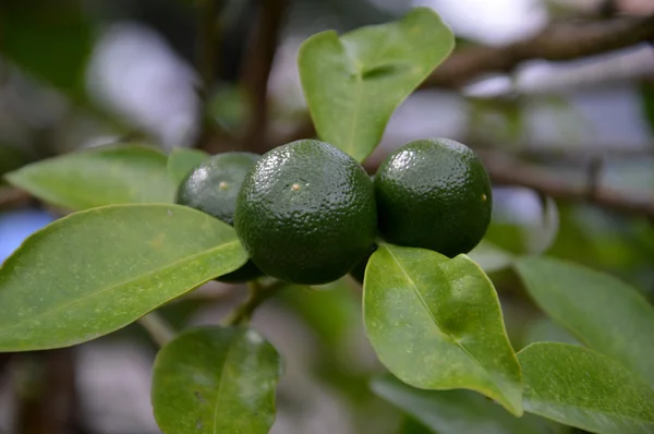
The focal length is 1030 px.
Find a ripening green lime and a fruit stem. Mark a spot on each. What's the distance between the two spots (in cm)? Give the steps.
Ripening green lime: pixel (306, 213), depth ≈ 21.5 cm
Fruit stem: pixel (252, 302), depth ≈ 26.1 cm
Offset in the image plane ≈ 2.7 cm
Depth offset = 26.1 − 21.5 = 4.6 cm
Total distance = √(offset in the image plane² + depth offset²) = √(2.7² + 4.6²) = 5.3 cm
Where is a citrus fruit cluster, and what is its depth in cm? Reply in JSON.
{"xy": [340, 206], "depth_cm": 21.6}
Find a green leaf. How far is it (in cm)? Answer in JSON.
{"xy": [439, 323], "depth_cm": 20.2}
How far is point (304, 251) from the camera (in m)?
0.215
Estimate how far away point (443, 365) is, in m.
0.193
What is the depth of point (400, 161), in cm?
22.8
